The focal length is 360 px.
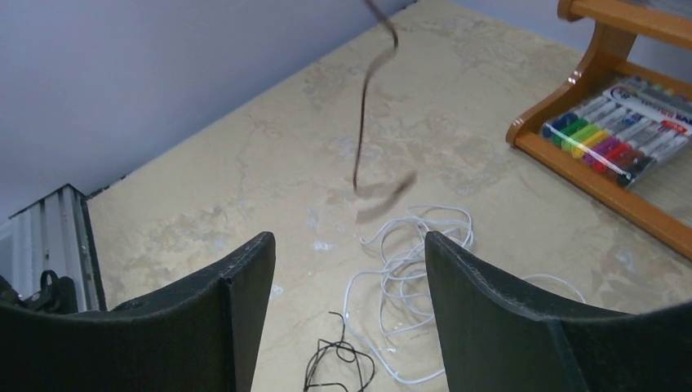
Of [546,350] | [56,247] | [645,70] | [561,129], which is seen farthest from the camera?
[56,247]

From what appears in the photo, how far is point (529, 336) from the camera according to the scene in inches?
2.45

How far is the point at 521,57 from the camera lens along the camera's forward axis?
20.20 inches

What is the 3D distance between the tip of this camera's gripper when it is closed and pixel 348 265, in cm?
23.9

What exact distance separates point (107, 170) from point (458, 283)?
26.24 inches

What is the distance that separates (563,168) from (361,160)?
0.23 meters

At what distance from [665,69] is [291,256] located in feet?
1.62

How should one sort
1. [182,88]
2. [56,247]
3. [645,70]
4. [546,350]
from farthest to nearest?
1. [182,88]
2. [56,247]
3. [645,70]
4. [546,350]

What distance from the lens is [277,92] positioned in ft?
1.97

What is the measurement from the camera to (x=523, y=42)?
20.95 inches

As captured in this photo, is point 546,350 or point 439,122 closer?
point 546,350

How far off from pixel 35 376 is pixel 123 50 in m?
0.60

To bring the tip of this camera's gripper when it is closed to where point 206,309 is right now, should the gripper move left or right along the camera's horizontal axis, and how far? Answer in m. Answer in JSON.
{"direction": "left", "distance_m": 0.031}

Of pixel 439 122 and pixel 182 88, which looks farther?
pixel 182 88

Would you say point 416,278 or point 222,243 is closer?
point 416,278

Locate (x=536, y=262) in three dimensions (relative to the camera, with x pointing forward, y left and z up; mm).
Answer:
(339, -177, -58)

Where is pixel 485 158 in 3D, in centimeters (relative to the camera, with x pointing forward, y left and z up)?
(42.2, -15.9, 5.1)

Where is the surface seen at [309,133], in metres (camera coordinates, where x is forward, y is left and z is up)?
(0.520, 0.063, 0.100)

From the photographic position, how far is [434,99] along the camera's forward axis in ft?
1.65

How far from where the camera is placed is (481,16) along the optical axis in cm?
59.5

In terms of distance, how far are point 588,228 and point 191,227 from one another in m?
0.46

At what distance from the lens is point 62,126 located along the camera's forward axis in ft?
1.71

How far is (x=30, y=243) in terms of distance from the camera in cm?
51.0

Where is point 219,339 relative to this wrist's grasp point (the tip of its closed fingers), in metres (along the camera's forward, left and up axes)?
(-0.061, 0.032, -0.019)

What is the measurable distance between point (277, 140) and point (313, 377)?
13.07 inches

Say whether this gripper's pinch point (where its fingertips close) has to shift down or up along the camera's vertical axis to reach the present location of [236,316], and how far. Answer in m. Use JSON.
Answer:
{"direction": "down", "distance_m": 0.017}

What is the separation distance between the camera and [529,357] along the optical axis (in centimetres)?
6.2
